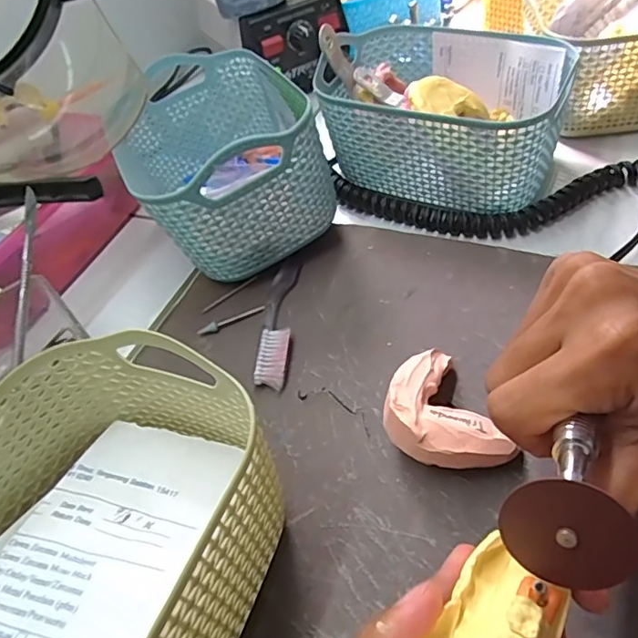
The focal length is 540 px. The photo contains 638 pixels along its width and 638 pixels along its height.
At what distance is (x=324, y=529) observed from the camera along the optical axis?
251 millimetres

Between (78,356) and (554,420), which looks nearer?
(554,420)

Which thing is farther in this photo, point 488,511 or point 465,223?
point 465,223

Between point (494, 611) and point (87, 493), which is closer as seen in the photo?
point (494, 611)

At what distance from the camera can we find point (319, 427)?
0.935 feet

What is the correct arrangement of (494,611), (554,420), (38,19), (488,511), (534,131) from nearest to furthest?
(494,611) < (554,420) < (488,511) < (534,131) < (38,19)

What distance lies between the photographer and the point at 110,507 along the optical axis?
238 mm

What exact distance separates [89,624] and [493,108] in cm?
39.6

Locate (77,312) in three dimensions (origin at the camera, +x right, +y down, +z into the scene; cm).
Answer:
(-16.3, -0.6, 39.0)

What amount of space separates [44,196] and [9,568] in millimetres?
217

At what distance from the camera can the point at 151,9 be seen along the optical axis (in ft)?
1.915

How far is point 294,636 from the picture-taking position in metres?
0.227

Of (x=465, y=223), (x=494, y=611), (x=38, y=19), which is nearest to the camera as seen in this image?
(x=494, y=611)

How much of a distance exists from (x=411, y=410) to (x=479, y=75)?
0.284 m

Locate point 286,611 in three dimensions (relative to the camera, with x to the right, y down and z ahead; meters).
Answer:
(-0.012, 0.122, 0.234)

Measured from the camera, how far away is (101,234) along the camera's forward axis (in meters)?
0.419

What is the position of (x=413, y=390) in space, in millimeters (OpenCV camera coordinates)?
(46, 34, 253)

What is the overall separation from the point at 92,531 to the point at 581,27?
49.3 centimetres

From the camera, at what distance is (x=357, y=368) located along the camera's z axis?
0.304 m

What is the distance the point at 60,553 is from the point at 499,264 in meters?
0.272

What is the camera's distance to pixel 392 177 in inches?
14.60

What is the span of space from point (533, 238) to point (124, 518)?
0.932ft

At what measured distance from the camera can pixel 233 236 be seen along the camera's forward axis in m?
0.325
